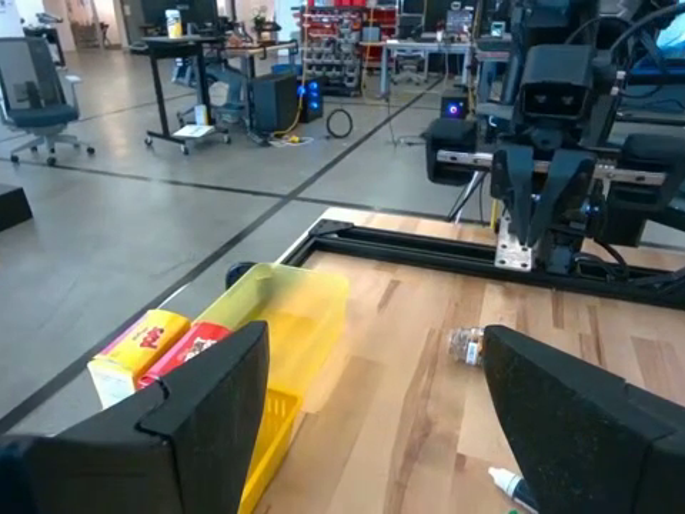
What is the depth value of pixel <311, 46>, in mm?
5225 millimetres
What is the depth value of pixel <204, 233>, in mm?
2746 millimetres
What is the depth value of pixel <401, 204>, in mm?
3124 millimetres
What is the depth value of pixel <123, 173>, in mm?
3673 millimetres
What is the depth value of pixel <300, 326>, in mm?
572 millimetres
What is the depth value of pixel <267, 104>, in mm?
4350 millimetres
